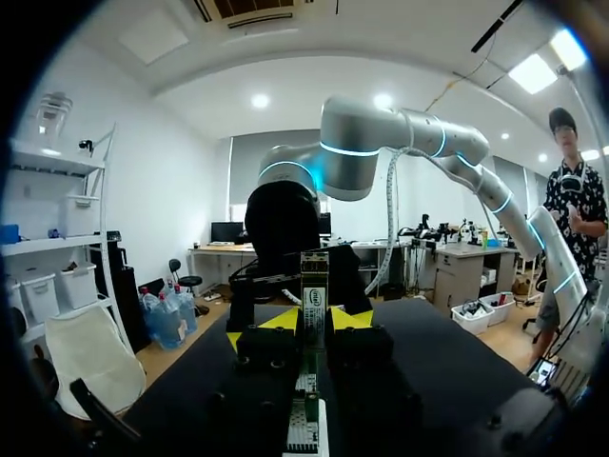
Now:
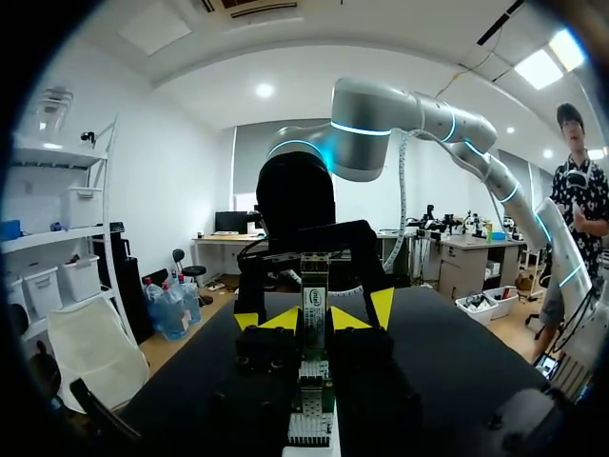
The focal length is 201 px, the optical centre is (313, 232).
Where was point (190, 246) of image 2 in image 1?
[186, 256]
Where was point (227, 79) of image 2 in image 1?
[224, 90]
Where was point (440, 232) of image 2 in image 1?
[435, 241]
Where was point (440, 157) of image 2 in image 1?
[432, 169]
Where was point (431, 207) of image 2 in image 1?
[426, 216]
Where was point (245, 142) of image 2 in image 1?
[242, 152]
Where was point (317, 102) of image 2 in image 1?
[312, 112]
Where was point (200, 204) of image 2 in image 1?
[196, 214]
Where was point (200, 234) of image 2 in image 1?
[196, 244]
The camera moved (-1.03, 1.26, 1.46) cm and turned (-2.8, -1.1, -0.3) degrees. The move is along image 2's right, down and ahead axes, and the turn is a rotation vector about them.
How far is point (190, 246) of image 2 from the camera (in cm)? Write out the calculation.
In image 1: (186, 256)
Lens distortion: too large to triangulate
Depth by eye ≈ 241.1 cm
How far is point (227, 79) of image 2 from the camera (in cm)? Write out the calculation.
In image 1: (224, 90)
Lens distortion: too large to triangulate
Depth by eye ≈ 160.2 cm
